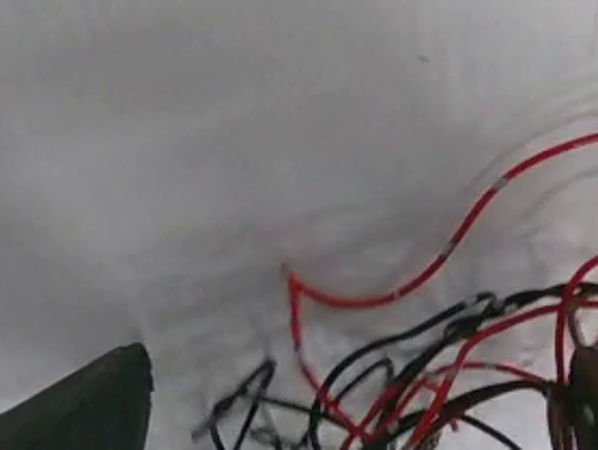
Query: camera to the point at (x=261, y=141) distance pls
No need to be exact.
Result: Approximately 13 centimetres
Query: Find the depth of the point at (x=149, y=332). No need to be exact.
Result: Approximately 15 centimetres
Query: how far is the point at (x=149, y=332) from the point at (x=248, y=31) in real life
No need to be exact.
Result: Approximately 6 centimetres
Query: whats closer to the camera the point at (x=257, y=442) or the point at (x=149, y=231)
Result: The point at (x=149, y=231)
